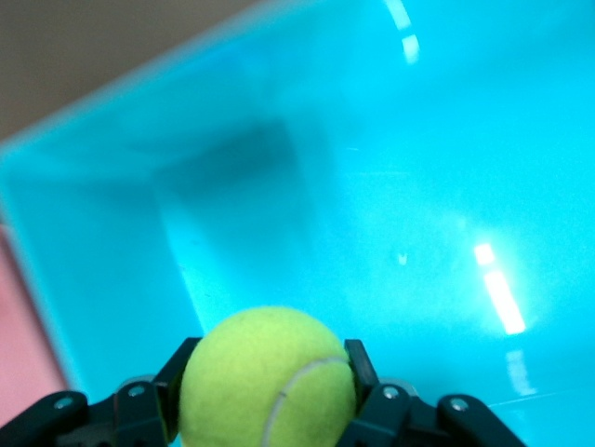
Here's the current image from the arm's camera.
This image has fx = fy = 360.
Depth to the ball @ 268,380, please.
The distance between the lens and the ball @ 268,380 is 11.7 cm.
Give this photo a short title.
Tennis ball in a gripper
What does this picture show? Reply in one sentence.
It shows a tennis ball gripped by black jaws in front of a shiny blue bin.
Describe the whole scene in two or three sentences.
A black gripper holds a fuzzy yellow-green tennis ball between its jaws. Behind it is a glossy bright blue bin with light reflecting off its surface. A brownish area and a pink patch are visible beyond the bin's edge.
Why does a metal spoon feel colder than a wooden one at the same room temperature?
Metal conducts heat away from your hand faster than wood does.
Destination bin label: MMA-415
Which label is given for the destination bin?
MMA-415
